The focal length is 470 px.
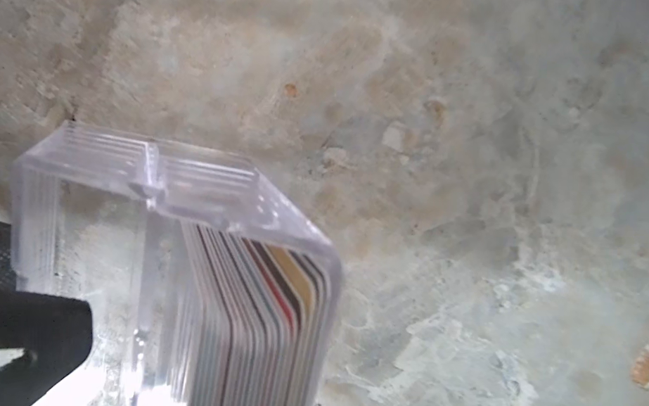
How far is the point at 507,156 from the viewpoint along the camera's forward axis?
13.5 cm

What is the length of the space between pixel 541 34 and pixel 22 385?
0.15 metres

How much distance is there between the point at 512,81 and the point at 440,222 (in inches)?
1.52

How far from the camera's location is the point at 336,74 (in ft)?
0.43

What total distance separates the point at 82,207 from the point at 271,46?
73 mm

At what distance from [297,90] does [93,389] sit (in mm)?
113

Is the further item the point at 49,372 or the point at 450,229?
the point at 450,229

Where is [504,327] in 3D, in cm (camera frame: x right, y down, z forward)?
(5.0, 3.4, 14.4)

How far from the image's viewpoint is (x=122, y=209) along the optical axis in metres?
0.14

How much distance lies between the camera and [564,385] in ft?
0.48

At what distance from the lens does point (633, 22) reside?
130 mm

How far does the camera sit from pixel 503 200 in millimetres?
137

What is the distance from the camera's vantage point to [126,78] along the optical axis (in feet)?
0.43

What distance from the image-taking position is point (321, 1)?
0.13 meters

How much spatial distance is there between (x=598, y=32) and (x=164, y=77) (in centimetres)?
11.2

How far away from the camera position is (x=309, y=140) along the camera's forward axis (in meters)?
0.13

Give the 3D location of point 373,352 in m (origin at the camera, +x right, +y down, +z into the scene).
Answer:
(0.013, 0.043, 0.145)

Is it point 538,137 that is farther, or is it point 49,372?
point 538,137

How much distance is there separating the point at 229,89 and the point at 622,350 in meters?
0.13

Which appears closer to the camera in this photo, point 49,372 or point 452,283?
point 49,372

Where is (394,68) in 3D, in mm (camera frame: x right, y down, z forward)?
(17, -33, 131)
